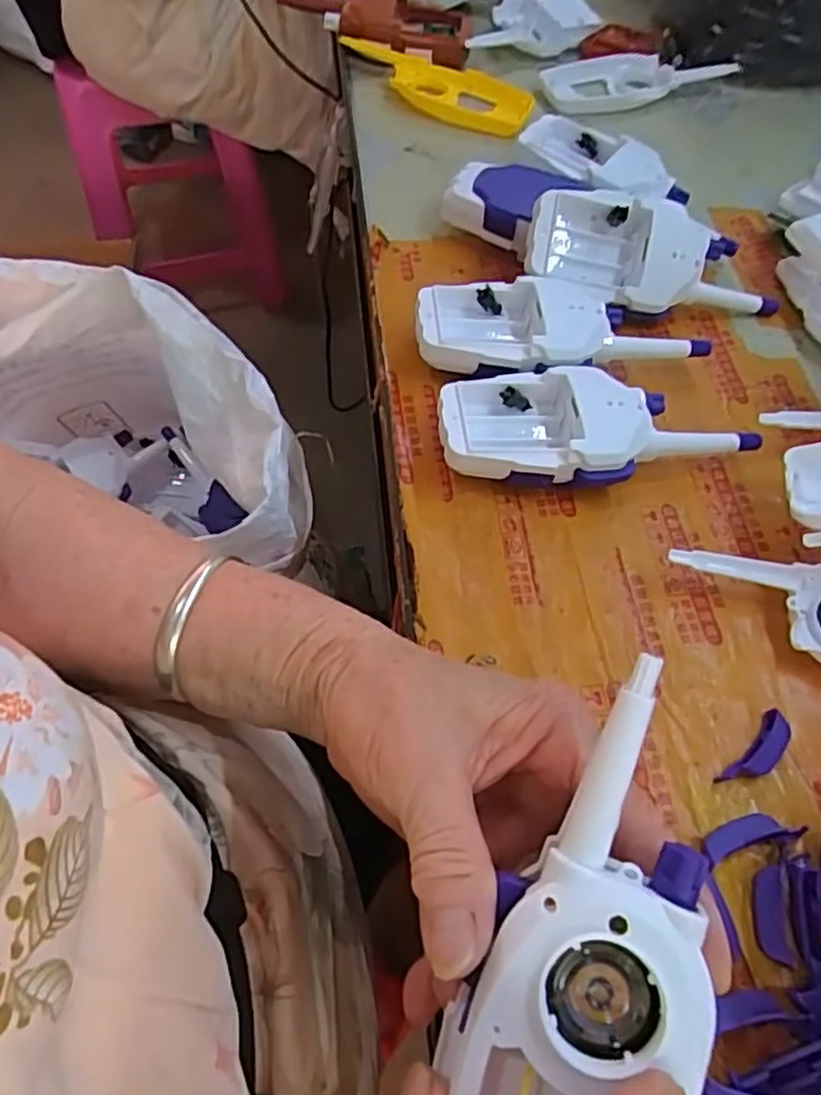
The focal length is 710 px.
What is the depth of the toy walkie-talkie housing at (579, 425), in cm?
37.6
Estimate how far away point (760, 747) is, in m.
0.29
